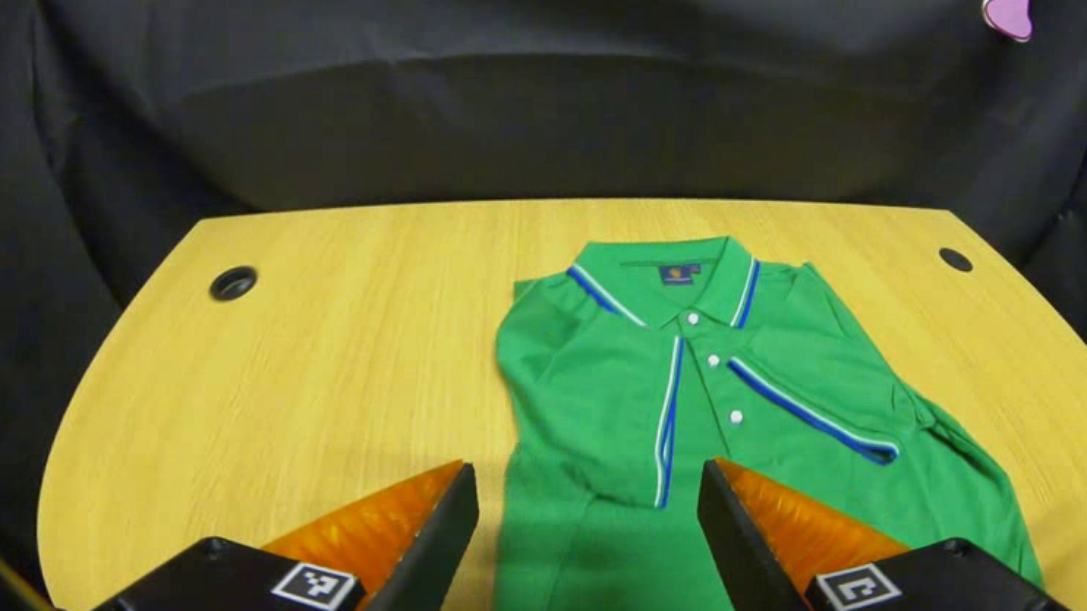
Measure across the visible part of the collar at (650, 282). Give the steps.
True size ~ 15.3 cm
Opposite edges: (579, 284), (755, 280)
Size in the image = sqrt((755 - 579)**2 + (284 - 280)**2) = 176 px
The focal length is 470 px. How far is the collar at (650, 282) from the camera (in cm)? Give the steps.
Distance from the camera = focal length * true size / size in the image = 470 * 15.3 / 176 = 40.9 cm
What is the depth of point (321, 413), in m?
0.25
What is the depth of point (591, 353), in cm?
30.8
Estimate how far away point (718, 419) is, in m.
0.27
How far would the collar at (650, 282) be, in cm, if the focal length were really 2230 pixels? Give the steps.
Distance from the camera = focal length * true size / size in the image = 2230 * 15.3 / 176 = 193.9 cm
